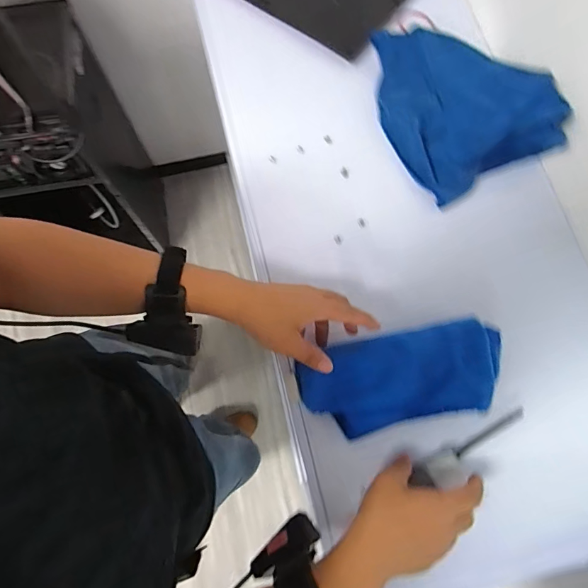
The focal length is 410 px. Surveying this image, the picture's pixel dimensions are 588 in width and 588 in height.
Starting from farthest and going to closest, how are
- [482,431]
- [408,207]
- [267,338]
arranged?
[408,207] → [482,431] → [267,338]

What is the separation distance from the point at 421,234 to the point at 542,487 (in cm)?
30.9

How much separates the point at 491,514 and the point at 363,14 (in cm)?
76.8

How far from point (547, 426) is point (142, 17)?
1.184 metres

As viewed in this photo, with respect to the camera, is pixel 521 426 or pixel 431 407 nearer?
pixel 431 407

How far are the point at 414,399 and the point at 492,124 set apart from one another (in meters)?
0.343

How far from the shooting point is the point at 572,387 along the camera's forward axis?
479 mm

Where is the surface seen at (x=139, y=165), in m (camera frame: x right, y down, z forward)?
(-0.533, -0.442, 1.384)

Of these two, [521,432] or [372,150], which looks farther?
[372,150]

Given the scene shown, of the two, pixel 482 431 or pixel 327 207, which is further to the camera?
pixel 327 207

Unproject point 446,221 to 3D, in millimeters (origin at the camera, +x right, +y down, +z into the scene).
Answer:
(195, -93, 530)

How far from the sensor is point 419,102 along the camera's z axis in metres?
0.521

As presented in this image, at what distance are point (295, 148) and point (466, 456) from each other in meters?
0.425

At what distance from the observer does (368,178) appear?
534 millimetres

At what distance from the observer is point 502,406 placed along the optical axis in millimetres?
464

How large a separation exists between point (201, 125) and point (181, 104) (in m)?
0.098

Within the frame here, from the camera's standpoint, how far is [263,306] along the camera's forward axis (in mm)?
396

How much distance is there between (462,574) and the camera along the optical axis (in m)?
0.421

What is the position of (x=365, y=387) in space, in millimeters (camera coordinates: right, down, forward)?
(74, 97, 433)

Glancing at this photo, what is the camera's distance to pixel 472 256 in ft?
1.725

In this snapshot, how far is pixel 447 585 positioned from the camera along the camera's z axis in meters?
0.422

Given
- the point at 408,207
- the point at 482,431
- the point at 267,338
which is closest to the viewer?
the point at 267,338

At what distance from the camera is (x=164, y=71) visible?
3.822 ft
